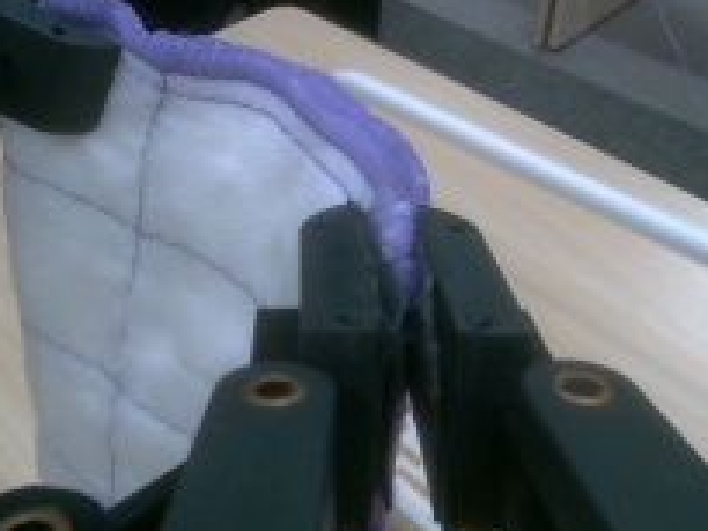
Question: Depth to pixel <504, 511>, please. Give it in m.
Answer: 0.081m

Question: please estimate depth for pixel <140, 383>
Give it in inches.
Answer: 6.4in

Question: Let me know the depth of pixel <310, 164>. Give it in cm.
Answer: 12.2cm

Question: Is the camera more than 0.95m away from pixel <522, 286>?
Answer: Nope

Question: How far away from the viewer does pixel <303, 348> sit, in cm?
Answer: 7.9cm

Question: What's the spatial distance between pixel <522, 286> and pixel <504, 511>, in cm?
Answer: 36.2cm

